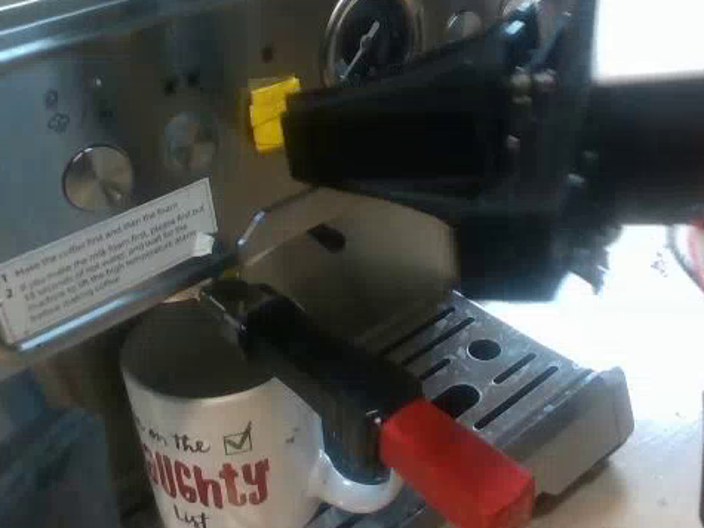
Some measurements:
depth from camera for the drip tray near column 544, row 386
(A) 32.2 cm
(B) 48.6 cm
(C) 73.3 cm

B

depth from camera for the red-ended holder near column 337, row 386
(A) 55.2 cm
(B) 202.8 cm
(C) 28.8 cm
(D) 105.8 cm

C

depth from camera for point column 375, row 518
(A) 71.8 cm
(B) 41.8 cm

B

